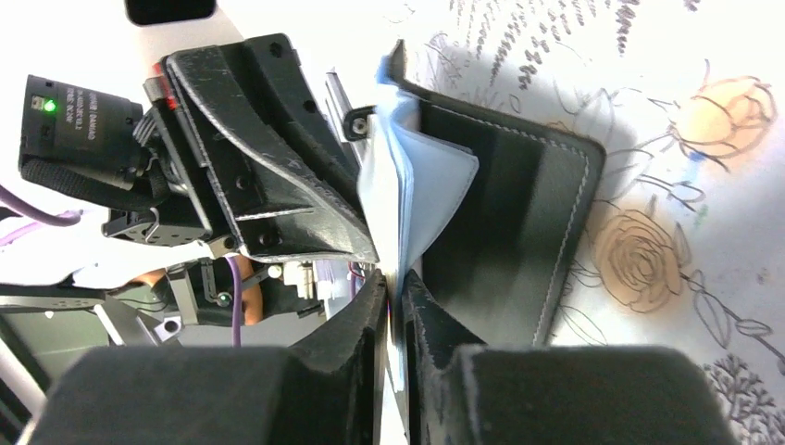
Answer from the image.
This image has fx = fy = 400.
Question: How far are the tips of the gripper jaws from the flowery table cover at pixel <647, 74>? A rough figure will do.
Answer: 4 inches.

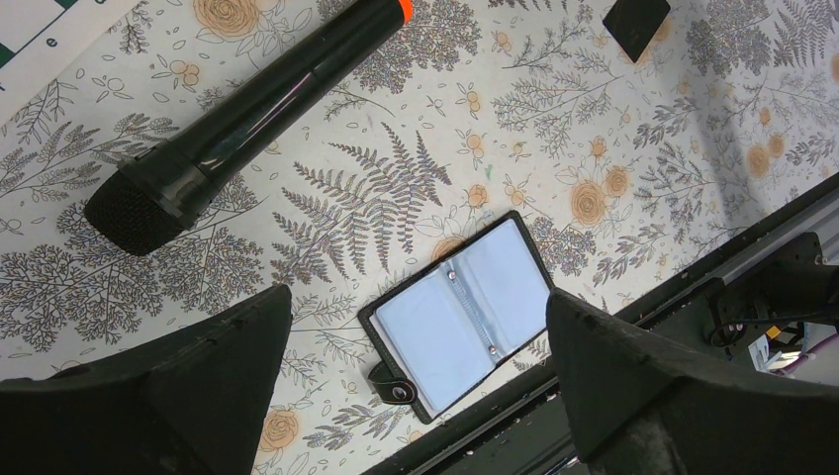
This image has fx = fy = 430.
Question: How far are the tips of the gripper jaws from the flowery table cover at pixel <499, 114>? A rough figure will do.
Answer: 10 inches.

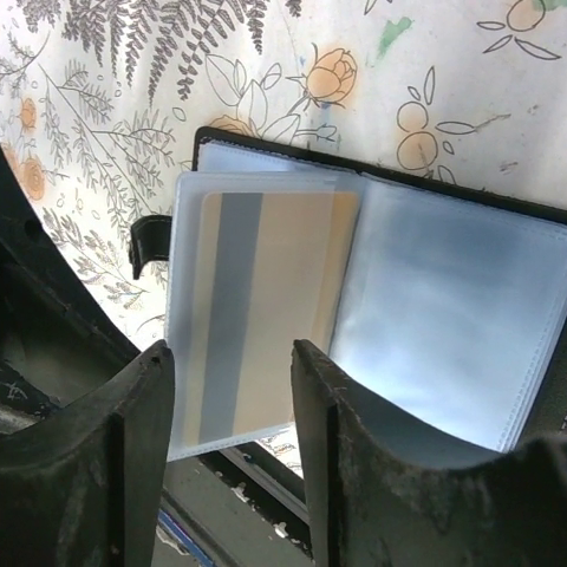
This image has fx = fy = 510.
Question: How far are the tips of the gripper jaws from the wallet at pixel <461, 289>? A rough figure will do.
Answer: 3 inches.

